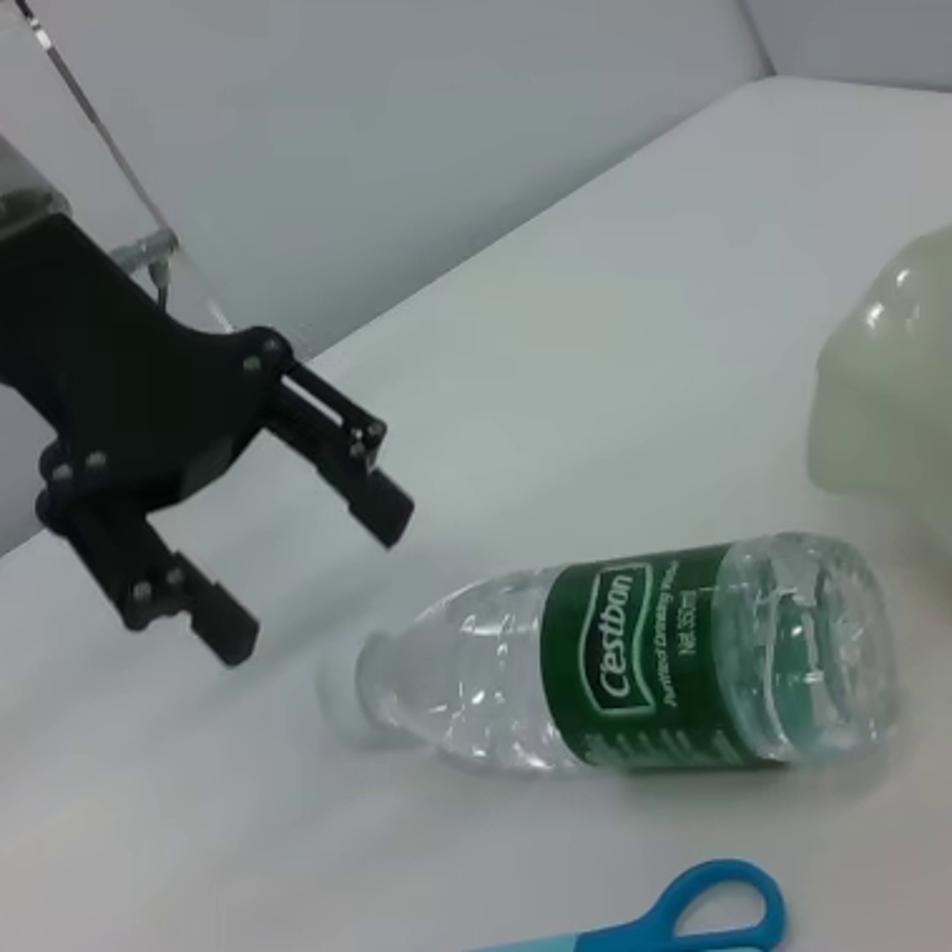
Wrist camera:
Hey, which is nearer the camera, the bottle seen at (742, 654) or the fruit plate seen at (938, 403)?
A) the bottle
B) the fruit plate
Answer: A
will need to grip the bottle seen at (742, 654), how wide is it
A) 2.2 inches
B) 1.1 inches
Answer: A
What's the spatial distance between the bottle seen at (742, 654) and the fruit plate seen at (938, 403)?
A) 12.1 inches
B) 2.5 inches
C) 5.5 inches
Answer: C
